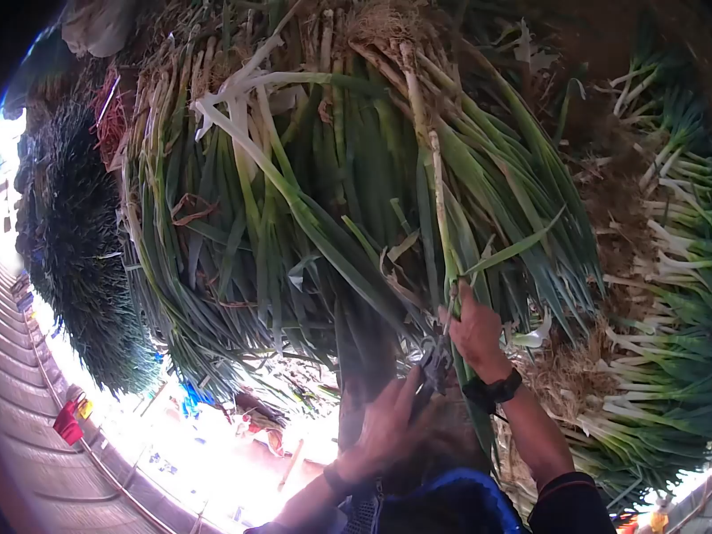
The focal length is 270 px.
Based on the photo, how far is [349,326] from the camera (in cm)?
66.9

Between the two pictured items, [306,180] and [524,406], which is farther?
[306,180]

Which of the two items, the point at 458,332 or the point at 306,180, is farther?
the point at 306,180

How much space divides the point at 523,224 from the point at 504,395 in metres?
0.36

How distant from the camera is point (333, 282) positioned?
63.0cm

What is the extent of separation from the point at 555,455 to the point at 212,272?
2.517ft

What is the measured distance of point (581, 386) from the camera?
624 millimetres

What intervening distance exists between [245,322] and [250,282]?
0.387 feet

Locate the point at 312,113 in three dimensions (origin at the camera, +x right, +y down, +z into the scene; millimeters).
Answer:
(-100, -327, 516)

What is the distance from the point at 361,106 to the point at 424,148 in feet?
0.54

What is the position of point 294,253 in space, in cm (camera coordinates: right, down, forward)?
(-13.7, -3.1, 60.3)

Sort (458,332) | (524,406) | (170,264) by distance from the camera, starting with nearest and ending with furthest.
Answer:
(524,406) → (458,332) → (170,264)

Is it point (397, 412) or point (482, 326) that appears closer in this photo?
point (397, 412)

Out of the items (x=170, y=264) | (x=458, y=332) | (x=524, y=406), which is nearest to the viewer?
(x=524, y=406)

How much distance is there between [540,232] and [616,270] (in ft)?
1.55

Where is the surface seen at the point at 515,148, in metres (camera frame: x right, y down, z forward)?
(0.362, -0.282, 0.513)

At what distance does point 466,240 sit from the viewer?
1.683ft

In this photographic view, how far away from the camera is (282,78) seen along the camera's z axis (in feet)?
1.52

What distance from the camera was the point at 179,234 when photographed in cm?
56.7

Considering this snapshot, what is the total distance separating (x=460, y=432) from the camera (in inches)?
17.98

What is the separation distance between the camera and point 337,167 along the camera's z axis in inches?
20.56

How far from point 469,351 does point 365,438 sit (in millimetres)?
206

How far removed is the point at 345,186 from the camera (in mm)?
539
